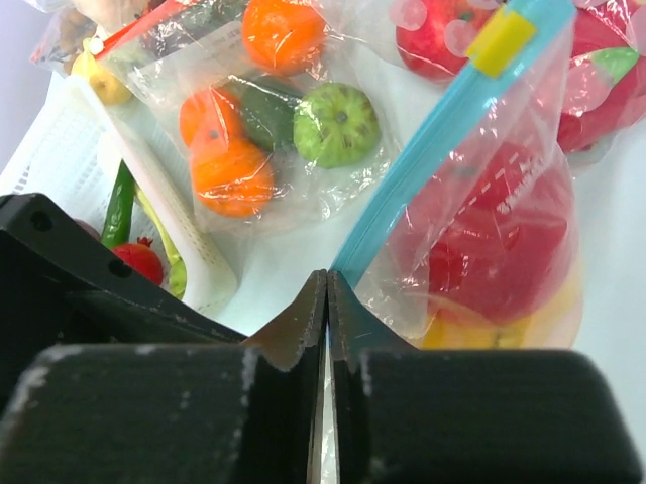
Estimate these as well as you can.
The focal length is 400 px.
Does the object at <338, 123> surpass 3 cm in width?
yep
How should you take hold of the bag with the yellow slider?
Gently, by its blue zip edge
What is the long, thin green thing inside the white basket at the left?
It looks like a green chili pepper
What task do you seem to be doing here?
Handling or closing a zip bag of toy produce
